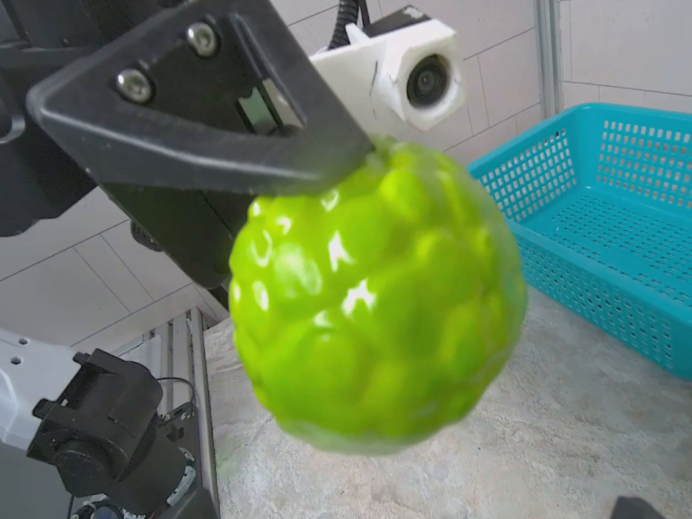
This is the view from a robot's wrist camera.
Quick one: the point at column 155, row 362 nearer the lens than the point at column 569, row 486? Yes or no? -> no
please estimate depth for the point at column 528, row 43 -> around 70.4 cm
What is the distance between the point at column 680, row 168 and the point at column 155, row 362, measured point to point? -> around 73.1 cm
